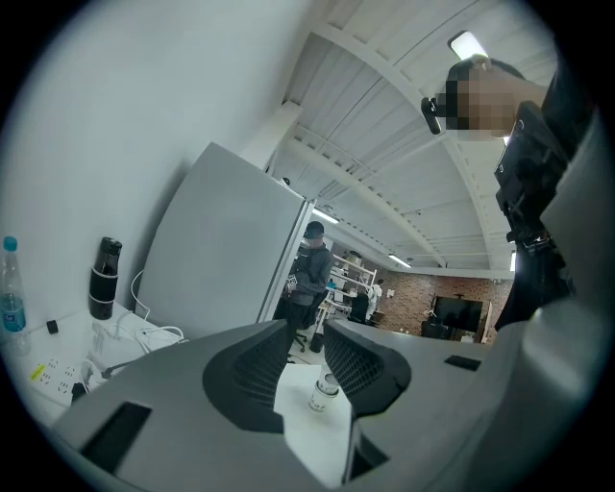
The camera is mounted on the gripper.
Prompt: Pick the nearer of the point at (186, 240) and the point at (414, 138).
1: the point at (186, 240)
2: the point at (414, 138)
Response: 1: the point at (186, 240)

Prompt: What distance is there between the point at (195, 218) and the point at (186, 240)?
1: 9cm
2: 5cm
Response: 1: 9cm

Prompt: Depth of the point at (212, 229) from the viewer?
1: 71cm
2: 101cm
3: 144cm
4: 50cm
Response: 4: 50cm

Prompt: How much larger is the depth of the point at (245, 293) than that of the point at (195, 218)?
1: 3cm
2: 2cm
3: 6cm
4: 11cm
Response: 4: 11cm

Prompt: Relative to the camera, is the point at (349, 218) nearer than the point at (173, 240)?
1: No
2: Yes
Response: 1: No

